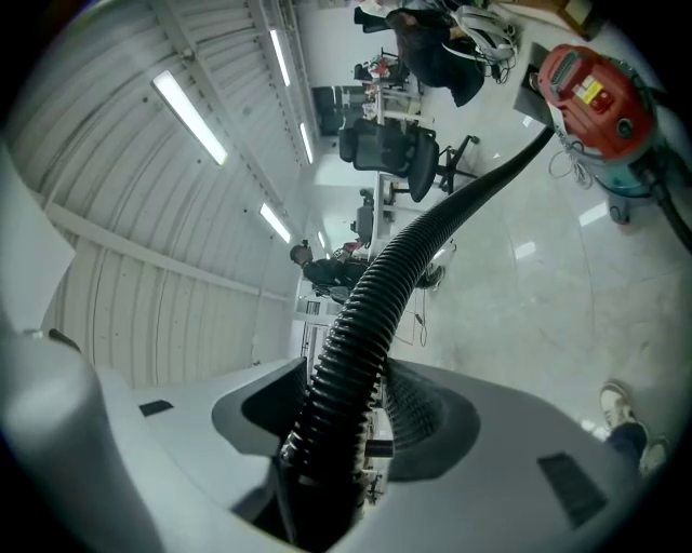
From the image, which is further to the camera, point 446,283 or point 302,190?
point 302,190

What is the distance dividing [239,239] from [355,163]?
6.963 feet

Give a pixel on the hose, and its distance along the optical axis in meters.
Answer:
(373, 308), 0.100 meters

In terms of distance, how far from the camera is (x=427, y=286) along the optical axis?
1.73m

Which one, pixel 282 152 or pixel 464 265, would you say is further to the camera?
pixel 282 152

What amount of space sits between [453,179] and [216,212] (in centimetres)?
278.4

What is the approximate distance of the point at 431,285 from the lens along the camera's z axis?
65.59 inches

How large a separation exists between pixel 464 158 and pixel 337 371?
1.80m

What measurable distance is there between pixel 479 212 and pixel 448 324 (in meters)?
0.96

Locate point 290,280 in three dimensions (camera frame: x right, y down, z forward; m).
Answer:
(-1.550, -0.051, 4.520)

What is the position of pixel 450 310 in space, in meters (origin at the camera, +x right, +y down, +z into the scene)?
(0.935, 0.252, 1.287)

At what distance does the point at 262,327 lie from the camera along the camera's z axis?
333.6 cm

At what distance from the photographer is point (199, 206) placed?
59.46 inches

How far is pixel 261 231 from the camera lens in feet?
9.69

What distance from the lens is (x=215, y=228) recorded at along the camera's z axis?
184.5cm

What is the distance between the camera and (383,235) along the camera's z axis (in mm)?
1326

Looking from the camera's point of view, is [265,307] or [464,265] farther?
[265,307]

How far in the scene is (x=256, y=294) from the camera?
2.84m

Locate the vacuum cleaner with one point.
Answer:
(595,88)
